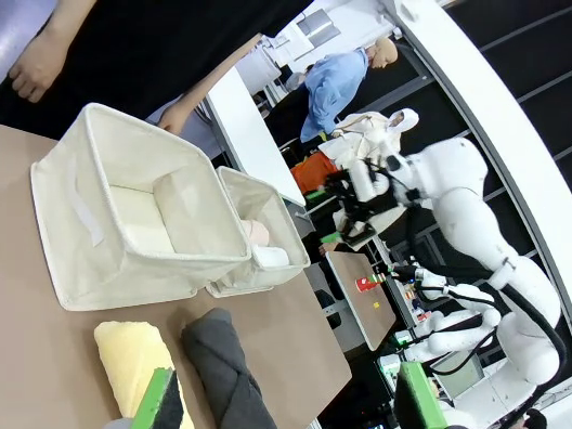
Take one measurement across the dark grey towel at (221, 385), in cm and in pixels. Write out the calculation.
Actual span ~ 6.8 cm
Opposite edges: (206, 392), (250, 374)
Apparent span = sqrt((250 - 206)**2 + (392 - 374)**2) = 48 px
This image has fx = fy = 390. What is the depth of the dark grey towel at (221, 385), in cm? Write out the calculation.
Depth = focal length * actual span / apparent span = 390 * 6.8 / 48 = 55.2 cm
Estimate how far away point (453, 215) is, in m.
0.63
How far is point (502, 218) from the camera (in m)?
3.92
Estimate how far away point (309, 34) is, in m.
3.88
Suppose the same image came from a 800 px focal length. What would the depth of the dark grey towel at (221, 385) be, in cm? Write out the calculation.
Depth = focal length * actual span / apparent span = 800 * 6.8 / 48 = 113.3 cm
